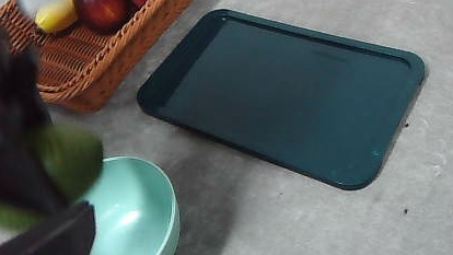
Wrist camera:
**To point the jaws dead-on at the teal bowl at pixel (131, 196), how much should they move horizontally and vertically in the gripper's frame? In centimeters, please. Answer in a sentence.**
To center the teal bowl at pixel (131, 196) on the tool axis, the gripper moves 12.5 cm left and 16.2 cm down.

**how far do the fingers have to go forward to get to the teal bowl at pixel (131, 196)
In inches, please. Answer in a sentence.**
The approach depth from the fingertips to the teal bowl at pixel (131, 196) is about 10.3 in.

